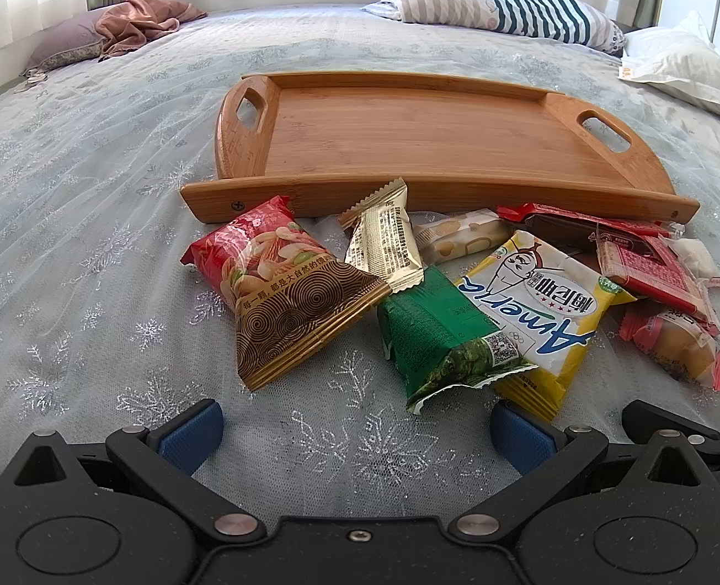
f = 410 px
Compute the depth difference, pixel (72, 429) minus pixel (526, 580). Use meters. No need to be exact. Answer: 0.08 meters.
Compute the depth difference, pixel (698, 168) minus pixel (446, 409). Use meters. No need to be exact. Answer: 0.22 meters.
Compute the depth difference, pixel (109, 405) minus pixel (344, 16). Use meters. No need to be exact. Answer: -0.92 meters.
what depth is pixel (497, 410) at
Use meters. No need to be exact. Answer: 0.13 meters.
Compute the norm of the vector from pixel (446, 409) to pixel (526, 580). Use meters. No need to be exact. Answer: 0.10 meters.
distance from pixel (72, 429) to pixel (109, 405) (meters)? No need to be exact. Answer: 0.02 meters.
